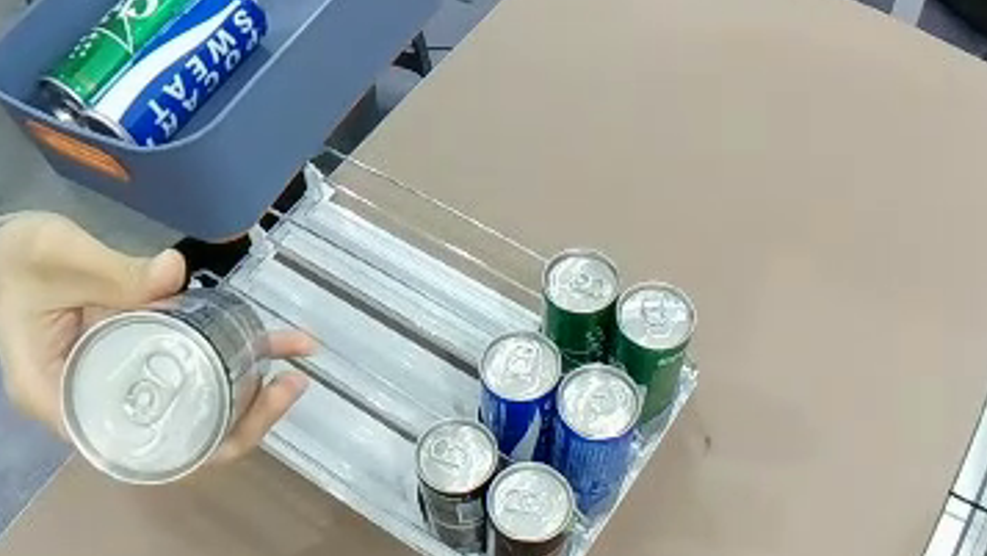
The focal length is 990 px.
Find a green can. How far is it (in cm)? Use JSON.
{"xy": [653, 316], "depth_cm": 62.7}
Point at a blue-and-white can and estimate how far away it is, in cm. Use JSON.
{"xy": [194, 56], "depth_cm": 58.5}
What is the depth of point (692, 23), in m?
0.967
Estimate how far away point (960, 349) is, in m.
0.752
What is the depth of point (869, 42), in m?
0.943
